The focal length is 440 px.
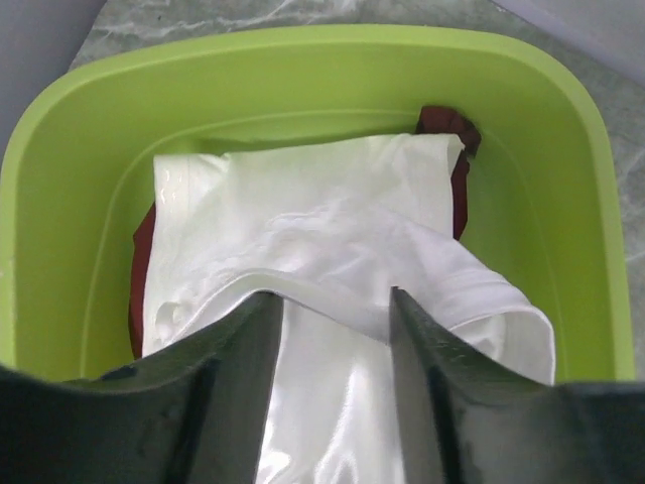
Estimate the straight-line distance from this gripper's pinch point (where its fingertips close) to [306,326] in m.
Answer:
0.017

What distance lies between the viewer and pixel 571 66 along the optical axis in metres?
0.255

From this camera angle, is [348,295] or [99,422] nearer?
[99,422]

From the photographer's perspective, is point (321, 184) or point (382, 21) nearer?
point (321, 184)

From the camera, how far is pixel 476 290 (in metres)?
0.144

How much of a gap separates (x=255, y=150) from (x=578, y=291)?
0.639 feet

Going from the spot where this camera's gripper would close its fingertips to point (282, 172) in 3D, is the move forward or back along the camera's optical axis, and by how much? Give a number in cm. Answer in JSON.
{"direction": "forward", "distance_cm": 8.3}

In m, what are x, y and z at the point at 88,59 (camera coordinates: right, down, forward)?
(-0.153, -0.119, 0.295)

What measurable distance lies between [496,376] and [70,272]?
9.05 inches

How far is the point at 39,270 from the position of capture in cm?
21.8

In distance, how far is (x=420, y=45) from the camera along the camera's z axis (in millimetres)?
186

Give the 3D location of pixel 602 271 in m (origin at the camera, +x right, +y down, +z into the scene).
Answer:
(0.123, 0.013, 0.182)

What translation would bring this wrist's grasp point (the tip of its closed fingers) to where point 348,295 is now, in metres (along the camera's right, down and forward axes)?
(0.004, 0.000, 0.002)

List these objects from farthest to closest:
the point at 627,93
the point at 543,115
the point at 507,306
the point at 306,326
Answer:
the point at 627,93 → the point at 543,115 → the point at 306,326 → the point at 507,306

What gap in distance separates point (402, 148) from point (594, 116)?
8.6 cm

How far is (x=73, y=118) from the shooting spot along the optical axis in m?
0.214

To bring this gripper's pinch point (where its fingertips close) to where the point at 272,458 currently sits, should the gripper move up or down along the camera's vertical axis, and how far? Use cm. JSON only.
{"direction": "down", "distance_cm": 5.8}

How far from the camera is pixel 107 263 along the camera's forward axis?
0.261 meters

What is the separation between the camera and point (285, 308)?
0.521 feet

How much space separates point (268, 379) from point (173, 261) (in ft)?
0.390

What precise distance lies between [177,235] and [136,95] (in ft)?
0.233

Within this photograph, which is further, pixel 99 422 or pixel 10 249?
pixel 10 249

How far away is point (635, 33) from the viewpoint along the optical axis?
0.222 metres

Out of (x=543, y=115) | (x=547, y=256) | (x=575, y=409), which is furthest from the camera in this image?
(x=547, y=256)

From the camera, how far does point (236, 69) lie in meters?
0.208

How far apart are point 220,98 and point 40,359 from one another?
157 millimetres

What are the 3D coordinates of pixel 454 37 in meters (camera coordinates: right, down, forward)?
(0.057, -0.089, 0.185)
